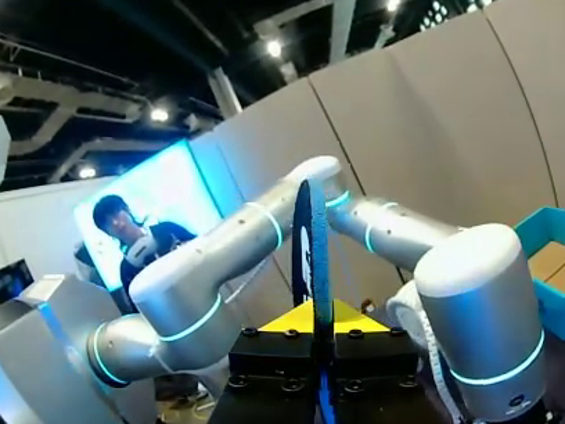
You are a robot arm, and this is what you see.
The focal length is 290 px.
The scene depth at the surface at <544, 93> is 1.3 metres.
The scene depth at the surface at <382, 99> is 1.8 metres.
The scene depth at the surface at <121, 117> is 4.8 metres.
The scene depth at the surface at <229, 158> is 2.1 metres.
The scene depth at the surface at <248, 198> is 2.1 metres.
The scene depth at the surface at <510, 121> is 1.5 metres.
The distance from the surface at <544, 93> to the surface at <514, 281> is 2.1 metres.
